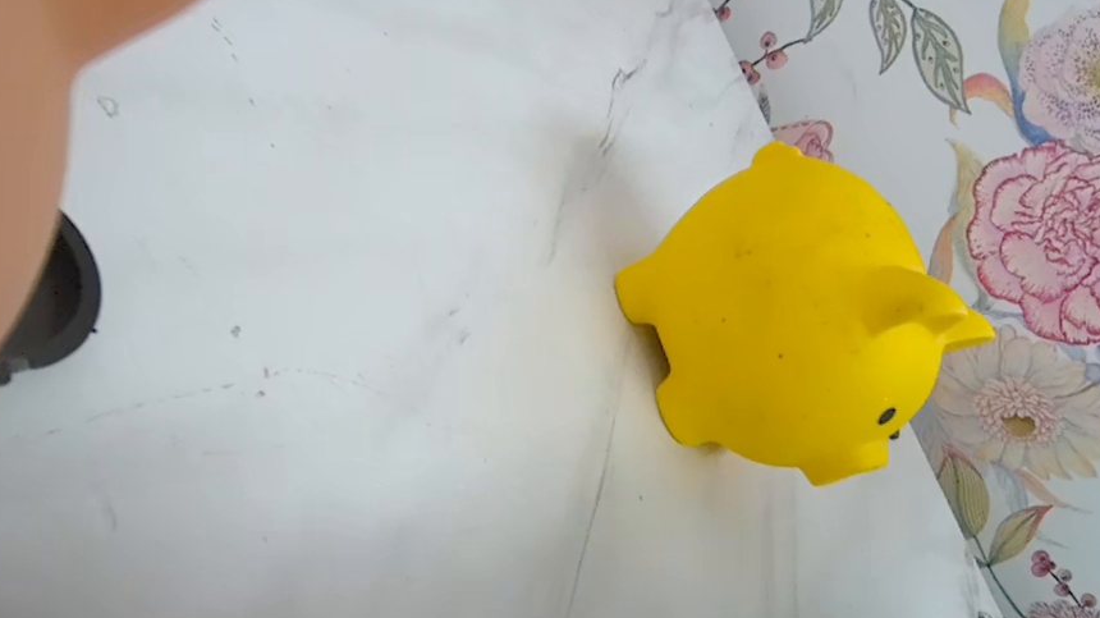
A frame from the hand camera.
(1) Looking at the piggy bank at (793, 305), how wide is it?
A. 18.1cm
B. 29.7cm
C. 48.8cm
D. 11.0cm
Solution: D
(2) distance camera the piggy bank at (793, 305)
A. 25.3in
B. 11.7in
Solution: B
